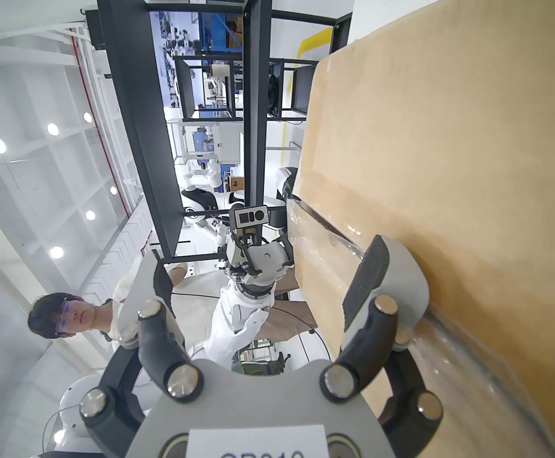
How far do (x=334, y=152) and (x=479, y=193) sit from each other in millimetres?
94

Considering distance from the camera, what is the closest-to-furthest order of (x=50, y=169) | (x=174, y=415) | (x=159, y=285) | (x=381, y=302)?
(x=174, y=415)
(x=381, y=302)
(x=159, y=285)
(x=50, y=169)

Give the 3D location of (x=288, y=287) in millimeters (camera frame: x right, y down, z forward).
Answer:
(81, 245, 952)

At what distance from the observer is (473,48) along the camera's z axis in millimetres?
67

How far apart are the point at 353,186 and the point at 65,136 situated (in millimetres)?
5215

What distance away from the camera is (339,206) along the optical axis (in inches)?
5.85

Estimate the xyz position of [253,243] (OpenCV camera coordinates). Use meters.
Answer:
(-0.032, 0.018, 0.375)

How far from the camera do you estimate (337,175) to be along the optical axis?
150 millimetres

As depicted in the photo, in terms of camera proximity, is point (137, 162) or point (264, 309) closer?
point (264, 309)

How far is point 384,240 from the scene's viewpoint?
91 mm

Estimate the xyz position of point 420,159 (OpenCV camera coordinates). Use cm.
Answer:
(6.8, -3.4, 9.0)

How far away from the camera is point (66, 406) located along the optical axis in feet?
1.198

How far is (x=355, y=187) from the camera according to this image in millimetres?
132

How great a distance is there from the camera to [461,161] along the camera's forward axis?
7.8 cm

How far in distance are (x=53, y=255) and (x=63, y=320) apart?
3.613 metres

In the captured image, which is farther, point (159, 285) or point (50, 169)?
point (50, 169)

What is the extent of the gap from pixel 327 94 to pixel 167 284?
182 millimetres

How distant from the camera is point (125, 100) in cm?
46.8

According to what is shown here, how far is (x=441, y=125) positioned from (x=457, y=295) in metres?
0.073

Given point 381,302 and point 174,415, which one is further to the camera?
point 381,302

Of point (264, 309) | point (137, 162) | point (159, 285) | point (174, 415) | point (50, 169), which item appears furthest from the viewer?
point (50, 169)

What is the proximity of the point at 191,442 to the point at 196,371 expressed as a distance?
0.015 m

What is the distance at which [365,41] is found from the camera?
11.9 cm
